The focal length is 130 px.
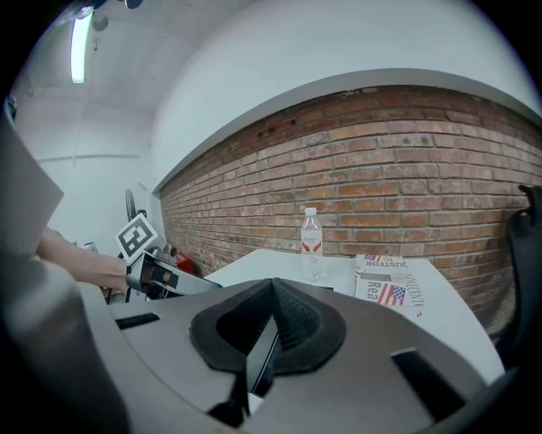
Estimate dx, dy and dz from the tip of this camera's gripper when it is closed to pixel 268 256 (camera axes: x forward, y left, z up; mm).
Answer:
(502, 8, -144)

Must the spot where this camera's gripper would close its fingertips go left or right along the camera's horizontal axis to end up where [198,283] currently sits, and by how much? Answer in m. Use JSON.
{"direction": "left", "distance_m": 0.100}

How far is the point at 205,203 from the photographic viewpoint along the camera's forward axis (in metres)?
0.990

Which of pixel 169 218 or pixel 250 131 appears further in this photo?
pixel 169 218

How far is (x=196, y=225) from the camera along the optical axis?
1141 millimetres

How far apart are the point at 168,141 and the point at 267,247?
1.558 m

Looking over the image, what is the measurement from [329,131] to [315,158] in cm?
13.1

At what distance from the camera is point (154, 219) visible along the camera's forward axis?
1.855 metres

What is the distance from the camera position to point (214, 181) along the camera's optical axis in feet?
2.913

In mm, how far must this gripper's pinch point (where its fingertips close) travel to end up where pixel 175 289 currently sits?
144

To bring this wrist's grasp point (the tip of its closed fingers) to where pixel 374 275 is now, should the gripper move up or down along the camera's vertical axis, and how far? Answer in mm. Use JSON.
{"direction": "down", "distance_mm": 112}

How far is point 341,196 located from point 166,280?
0.568 metres

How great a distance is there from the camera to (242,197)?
750 millimetres

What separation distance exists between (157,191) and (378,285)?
279.3 centimetres

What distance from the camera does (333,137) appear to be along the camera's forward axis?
45.0cm

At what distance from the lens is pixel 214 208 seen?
92.5cm

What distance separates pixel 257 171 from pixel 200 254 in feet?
3.428

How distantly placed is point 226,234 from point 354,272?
794mm

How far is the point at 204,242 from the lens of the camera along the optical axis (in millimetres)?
1085

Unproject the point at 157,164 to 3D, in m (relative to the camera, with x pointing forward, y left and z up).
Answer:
(1.375, 1.600, 0.730)

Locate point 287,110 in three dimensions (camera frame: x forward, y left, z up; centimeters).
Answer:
(52.7, -7.7, 52.0)

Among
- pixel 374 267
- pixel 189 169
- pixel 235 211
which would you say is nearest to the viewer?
pixel 374 267

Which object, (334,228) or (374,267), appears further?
(334,228)

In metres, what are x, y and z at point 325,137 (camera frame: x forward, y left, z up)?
(0.465, -0.225, 0.327)

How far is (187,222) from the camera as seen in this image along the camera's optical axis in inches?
49.23

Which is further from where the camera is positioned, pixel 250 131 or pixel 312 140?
pixel 250 131

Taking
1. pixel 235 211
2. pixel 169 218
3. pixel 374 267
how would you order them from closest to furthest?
pixel 374 267 < pixel 235 211 < pixel 169 218
